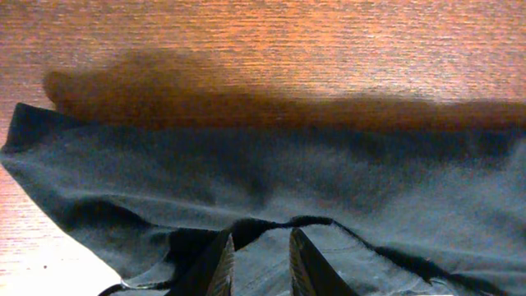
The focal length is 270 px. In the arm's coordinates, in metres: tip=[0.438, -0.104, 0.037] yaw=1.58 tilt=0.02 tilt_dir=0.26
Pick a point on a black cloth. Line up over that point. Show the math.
Black cloth: pixel (404, 201)
Going straight down, the gripper lands at: (261, 192)
Error right in the picture ≈ 0.068 m
Error up in the picture ≈ -0.006 m
Picture right, in the arm's axes = (cos(yaw), sin(yaw)) = (cos(1.58), sin(1.58)) = (-0.009, 1.000)
Picture up, in the arm's axes = (-sin(yaw), cos(yaw)) = (-1.000, -0.009)
Move = error right × picture right + error up × picture up = 0.068 × (-0.009, 1.000) + (-0.006) × (-1.000, -0.009) = (0.005, 0.068) m
Target = tip + move = (0.438, -0.104) + (0.005, 0.068) = (0.443, -0.036) m
Distance to move = √(0.005² + 0.068²) = 0.068 m
Lined up to begin with (within 0.02 m)? 0.068 ≥ 0.02, so no
